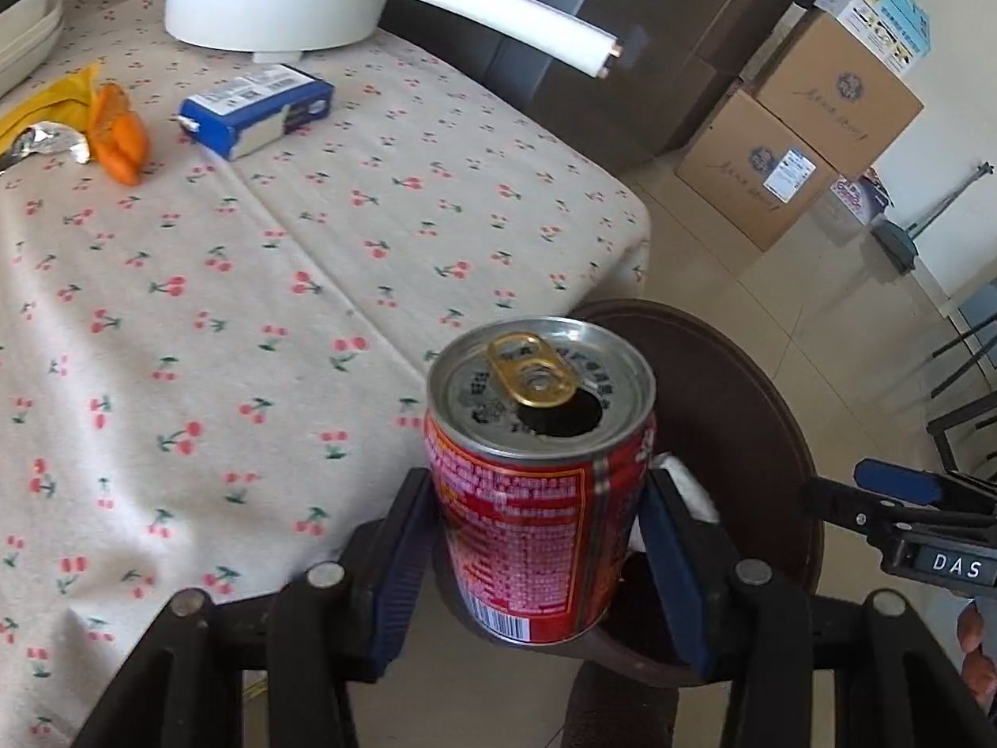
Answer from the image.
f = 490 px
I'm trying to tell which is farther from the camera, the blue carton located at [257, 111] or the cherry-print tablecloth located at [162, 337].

blue carton

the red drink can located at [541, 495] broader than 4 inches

No.

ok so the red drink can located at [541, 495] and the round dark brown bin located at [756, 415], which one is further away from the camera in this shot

round dark brown bin

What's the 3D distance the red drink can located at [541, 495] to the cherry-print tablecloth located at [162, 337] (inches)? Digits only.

6.8

